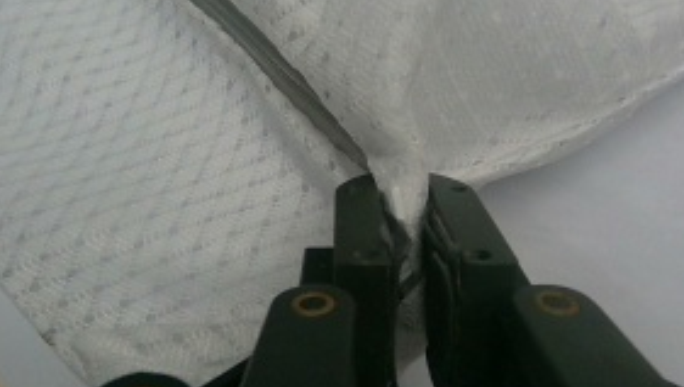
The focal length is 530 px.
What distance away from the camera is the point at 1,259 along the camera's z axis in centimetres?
12.3

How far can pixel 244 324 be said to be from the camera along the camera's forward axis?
113 mm

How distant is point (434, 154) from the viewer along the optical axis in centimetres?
12.0

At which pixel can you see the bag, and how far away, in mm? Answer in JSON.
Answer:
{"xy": [205, 142], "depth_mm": 140}

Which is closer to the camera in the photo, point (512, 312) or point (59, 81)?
point (512, 312)

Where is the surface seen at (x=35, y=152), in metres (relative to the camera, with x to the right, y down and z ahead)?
(-0.081, -0.011, 0.142)

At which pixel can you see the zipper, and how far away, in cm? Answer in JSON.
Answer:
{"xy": [242, 32], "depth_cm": 14.5}

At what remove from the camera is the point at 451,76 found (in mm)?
125

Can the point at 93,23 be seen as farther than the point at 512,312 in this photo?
Yes

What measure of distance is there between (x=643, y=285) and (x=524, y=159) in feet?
0.153

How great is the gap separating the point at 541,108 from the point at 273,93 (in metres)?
0.067

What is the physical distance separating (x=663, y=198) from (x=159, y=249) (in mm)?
129

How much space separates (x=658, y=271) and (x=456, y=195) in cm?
7.6

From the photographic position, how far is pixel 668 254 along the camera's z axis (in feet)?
0.438

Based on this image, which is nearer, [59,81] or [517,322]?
[517,322]

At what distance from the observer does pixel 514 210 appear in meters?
0.129

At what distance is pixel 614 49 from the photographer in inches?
5.09

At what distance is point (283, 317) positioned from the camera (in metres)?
0.067

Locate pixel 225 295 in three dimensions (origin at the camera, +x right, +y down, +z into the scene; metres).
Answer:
(-0.026, 0.022, 0.117)
